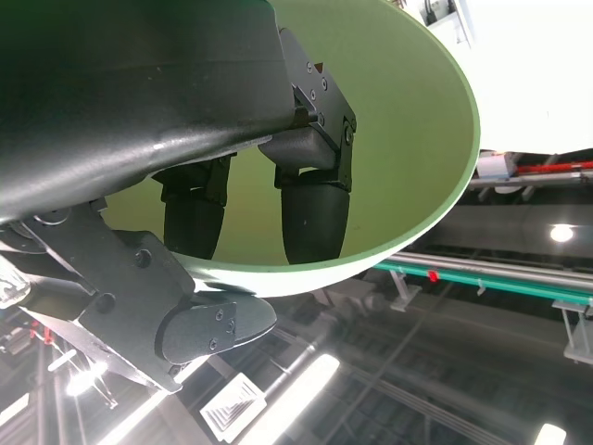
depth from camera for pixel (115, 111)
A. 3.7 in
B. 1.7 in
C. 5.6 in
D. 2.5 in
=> D. 2.5 in
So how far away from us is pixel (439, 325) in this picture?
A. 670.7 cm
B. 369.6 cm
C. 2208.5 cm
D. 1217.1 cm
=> B. 369.6 cm
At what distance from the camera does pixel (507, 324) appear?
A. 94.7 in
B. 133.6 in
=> B. 133.6 in
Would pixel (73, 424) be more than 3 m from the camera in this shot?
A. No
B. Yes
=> B. Yes
